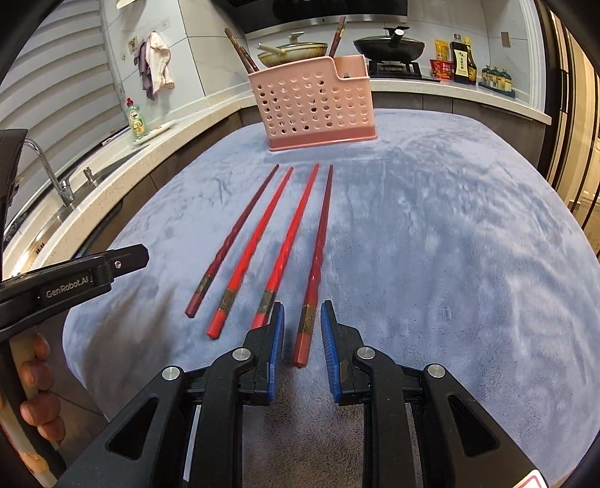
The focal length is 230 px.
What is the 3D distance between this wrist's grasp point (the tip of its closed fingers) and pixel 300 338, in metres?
0.017

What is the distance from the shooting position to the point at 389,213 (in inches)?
7.82

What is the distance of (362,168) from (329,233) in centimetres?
12.1

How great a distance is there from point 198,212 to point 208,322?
171 millimetres

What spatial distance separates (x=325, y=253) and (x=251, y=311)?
0.071 meters

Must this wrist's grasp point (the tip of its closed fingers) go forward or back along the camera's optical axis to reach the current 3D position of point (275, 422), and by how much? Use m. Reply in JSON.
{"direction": "back", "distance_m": 0.028}

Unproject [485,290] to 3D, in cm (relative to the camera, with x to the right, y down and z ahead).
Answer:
(12.8, 2.7, 12.2)

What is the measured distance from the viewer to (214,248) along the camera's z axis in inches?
8.53

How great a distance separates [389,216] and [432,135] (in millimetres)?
257

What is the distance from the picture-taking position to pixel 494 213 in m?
0.168

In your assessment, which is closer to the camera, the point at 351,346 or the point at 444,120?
the point at 351,346

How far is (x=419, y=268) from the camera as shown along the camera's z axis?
152 mm

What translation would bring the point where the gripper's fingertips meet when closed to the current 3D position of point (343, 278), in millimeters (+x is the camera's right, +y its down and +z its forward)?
(29, -18, 33)

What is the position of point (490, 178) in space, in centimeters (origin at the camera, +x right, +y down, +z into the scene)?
(23.5, -9.2, 20.7)

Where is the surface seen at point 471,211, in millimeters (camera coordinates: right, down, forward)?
(162, -39, 176)

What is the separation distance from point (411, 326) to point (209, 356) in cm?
13.2

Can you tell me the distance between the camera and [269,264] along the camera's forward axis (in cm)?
18.6

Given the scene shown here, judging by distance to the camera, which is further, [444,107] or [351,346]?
[444,107]

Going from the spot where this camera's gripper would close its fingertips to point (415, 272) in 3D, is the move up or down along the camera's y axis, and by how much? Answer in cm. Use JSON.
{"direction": "up", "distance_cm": 2.2}

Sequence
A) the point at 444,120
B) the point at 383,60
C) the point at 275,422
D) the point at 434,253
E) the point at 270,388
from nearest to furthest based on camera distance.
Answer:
1. the point at 270,388
2. the point at 275,422
3. the point at 434,253
4. the point at 444,120
5. the point at 383,60

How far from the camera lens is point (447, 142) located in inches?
11.36

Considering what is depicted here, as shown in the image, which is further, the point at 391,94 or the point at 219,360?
the point at 391,94

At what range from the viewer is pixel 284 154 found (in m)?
0.347

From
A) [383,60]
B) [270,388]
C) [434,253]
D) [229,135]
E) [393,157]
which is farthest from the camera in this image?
[383,60]

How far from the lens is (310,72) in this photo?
0.866ft

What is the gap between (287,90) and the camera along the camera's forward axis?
0.953ft

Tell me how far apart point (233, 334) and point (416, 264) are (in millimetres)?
138
